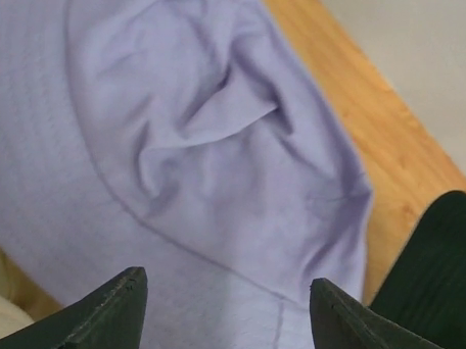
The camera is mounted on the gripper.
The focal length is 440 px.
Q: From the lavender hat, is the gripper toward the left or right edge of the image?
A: right
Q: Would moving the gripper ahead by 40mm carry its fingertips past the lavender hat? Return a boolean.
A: False
